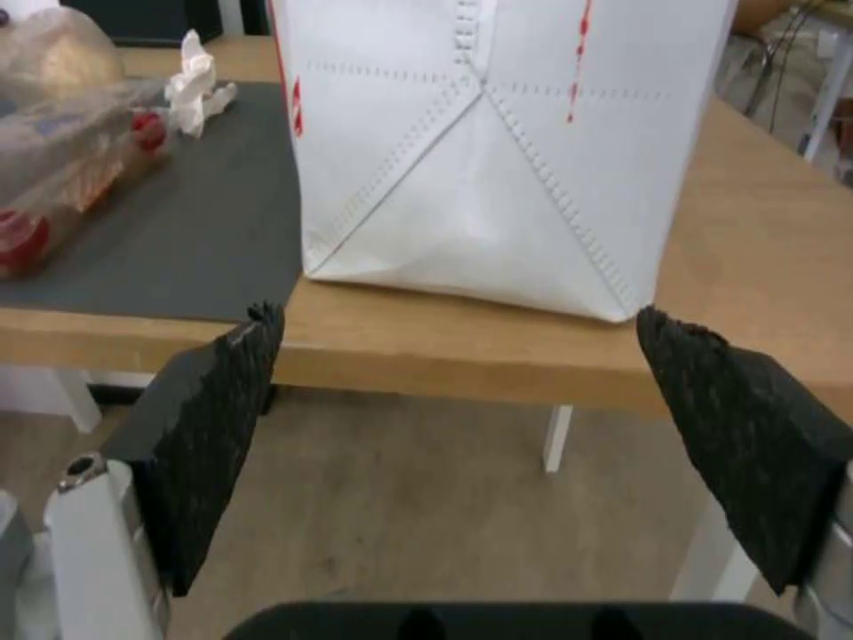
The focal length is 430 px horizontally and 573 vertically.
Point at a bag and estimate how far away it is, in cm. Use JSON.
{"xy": [493, 148], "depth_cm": 21.0}
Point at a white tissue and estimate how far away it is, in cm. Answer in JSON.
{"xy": [194, 100], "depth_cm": 43.8}
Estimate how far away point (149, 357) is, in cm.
24.6
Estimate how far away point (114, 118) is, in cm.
35.7
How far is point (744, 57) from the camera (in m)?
1.49
